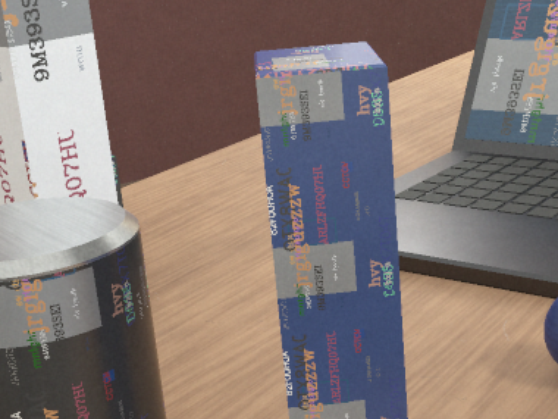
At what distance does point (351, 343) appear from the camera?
296 millimetres

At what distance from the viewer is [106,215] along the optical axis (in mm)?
343

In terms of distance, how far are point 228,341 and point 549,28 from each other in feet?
1.261

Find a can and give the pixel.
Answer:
[47,380]

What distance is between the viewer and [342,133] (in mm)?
277

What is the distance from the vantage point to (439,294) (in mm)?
533

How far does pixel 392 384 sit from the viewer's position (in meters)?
0.300

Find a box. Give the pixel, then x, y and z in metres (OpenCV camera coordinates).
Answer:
[339, 300], at (0.018, 0.026, 0.292)

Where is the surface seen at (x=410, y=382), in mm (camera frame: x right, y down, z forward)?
(57, 76, 442)

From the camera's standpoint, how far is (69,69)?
435mm

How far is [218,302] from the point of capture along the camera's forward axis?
0.552m

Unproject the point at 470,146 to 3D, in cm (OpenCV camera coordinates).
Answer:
(14.4, -4.7, 75.8)

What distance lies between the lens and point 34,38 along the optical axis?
1.385ft
